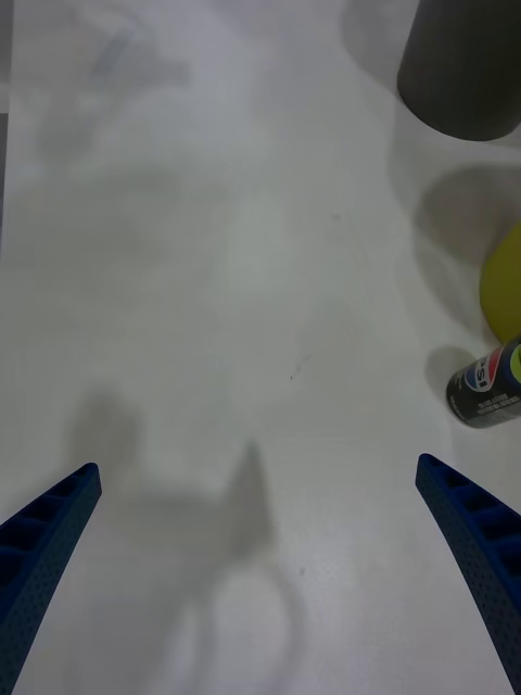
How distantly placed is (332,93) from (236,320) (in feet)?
1.014

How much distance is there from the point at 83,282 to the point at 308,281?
19.2 centimetres

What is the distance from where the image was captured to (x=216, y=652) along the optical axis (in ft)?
0.885

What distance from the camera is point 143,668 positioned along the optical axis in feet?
0.853

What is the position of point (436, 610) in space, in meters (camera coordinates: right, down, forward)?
(0.128, 0.185, 0.299)

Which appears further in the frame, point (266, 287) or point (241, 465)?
point (266, 287)

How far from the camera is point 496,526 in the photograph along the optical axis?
0.105 meters

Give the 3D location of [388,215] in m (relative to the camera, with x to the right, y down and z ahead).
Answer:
(0.131, -0.134, 0.423)

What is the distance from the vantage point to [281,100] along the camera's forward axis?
0.464 metres

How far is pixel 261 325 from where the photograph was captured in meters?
0.361

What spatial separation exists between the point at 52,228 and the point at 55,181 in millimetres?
51

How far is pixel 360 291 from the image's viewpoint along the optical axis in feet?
1.270

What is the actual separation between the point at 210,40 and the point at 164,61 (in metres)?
0.066

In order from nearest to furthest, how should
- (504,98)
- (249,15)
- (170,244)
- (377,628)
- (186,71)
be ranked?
1. (377,628)
2. (170,244)
3. (504,98)
4. (186,71)
5. (249,15)

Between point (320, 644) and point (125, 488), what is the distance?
0.168 m

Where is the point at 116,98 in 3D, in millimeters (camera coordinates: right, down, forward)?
(-141, -256, 428)

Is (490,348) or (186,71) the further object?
(186,71)

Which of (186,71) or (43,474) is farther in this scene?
(186,71)

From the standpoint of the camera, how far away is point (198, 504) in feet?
0.986

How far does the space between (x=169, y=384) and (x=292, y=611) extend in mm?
181

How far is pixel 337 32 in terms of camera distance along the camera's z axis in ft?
1.698

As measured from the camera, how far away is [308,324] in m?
0.368

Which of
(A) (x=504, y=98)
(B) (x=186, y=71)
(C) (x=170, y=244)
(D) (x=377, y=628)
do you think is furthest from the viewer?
(B) (x=186, y=71)
